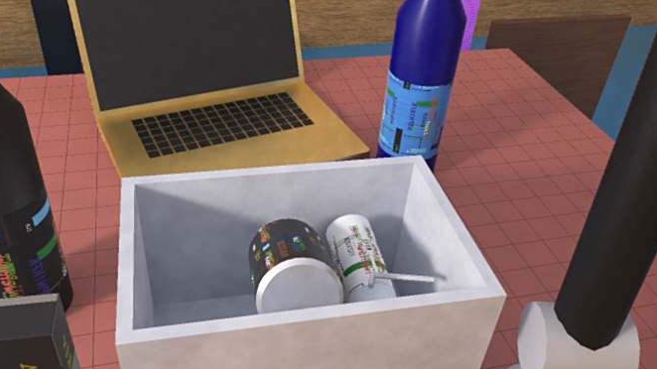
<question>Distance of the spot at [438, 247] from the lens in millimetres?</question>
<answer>592</answer>
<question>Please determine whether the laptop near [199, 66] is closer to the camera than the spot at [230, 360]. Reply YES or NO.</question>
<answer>NO</answer>
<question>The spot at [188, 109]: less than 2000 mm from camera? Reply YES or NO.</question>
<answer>YES</answer>
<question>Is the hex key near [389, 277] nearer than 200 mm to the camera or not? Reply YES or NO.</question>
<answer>NO</answer>
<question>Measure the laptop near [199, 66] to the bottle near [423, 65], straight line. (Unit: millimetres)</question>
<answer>400</answer>
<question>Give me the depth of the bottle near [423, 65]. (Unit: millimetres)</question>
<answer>789</answer>
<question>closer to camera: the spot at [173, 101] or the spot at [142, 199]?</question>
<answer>spot at [142, 199]</answer>
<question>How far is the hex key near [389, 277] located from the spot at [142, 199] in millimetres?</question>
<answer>245</answer>
